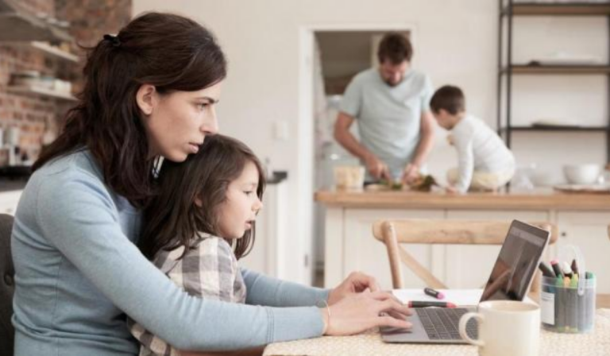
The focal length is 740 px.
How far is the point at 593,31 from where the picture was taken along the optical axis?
16.6 ft

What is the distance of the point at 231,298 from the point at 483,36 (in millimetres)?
4256

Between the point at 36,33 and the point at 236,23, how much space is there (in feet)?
5.13

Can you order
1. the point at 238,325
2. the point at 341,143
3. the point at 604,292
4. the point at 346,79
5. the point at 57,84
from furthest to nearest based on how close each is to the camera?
1. the point at 346,79
2. the point at 57,84
3. the point at 341,143
4. the point at 604,292
5. the point at 238,325

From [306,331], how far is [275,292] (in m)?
0.38

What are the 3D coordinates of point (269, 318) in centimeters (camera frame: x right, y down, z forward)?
(-6, 22, 115)

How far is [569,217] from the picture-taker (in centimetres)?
306

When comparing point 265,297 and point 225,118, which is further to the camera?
point 225,118

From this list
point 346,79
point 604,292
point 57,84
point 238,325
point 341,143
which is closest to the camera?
point 238,325

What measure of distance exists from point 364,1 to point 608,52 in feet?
5.59

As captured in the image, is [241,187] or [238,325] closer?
[238,325]

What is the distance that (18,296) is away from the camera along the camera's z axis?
125cm

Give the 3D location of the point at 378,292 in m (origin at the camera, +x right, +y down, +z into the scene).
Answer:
(0.13, 0.20, 1.26)

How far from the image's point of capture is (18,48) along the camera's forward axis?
4.84m

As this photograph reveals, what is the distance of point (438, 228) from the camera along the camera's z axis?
201cm

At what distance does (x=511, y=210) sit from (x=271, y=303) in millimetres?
1795

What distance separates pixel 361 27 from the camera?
521cm

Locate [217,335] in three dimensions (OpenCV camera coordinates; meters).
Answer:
(-0.13, 0.24, 1.12)

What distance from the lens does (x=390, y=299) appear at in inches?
48.6

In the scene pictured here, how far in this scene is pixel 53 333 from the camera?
1.21 meters

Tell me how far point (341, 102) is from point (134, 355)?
3.10 m

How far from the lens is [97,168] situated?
124cm

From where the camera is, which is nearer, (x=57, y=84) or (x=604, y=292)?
(x=604, y=292)
